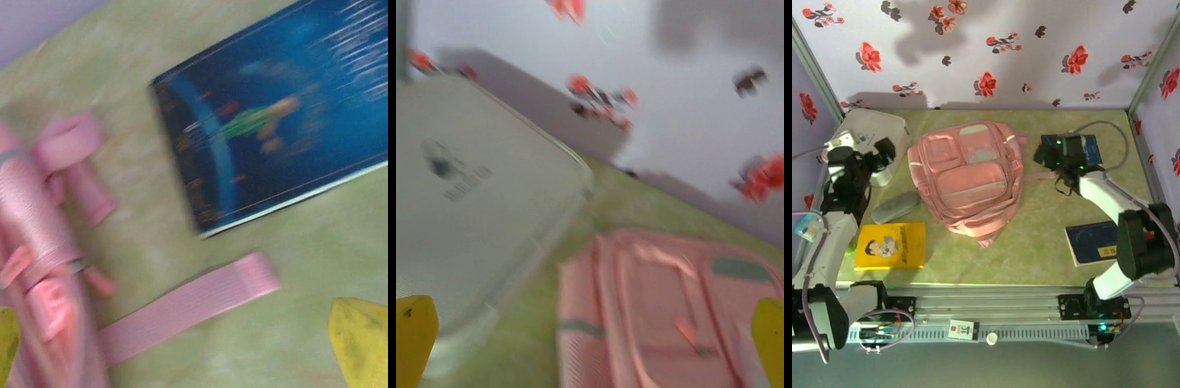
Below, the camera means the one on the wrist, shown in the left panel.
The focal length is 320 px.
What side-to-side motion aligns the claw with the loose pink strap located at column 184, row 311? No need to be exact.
right: 1 centimetre

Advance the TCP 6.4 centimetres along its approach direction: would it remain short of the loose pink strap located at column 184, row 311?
yes

